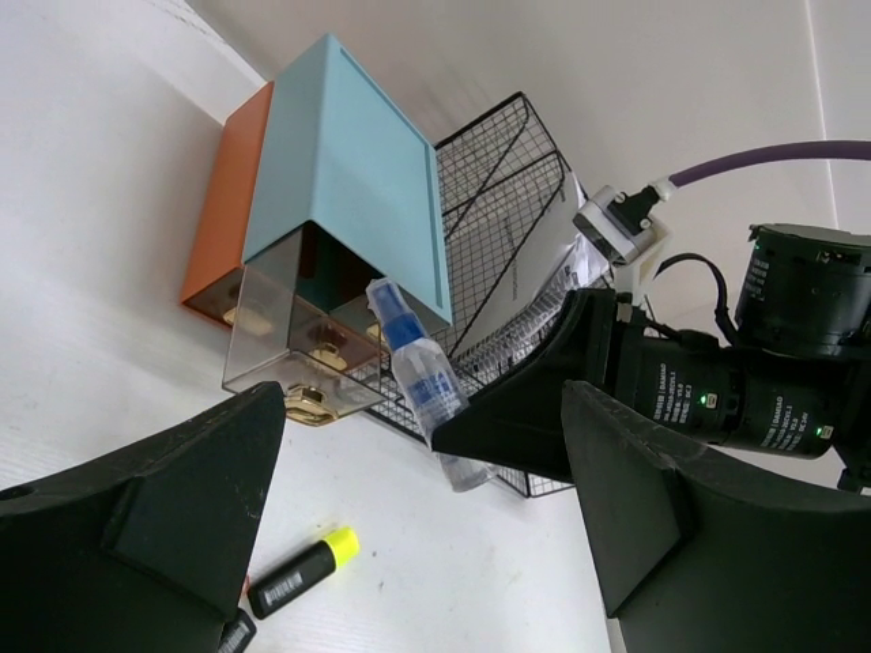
Looking through the wrist camera, on which side of the gripper would you find the yellow-capped marker at (328, 554): left or right?
Answer:
Left
If objects in the photo were listed from top to bottom, which of the yellow-capped marker at (328, 554) or the bottle at (425, 377) would come later?
Answer:
The yellow-capped marker
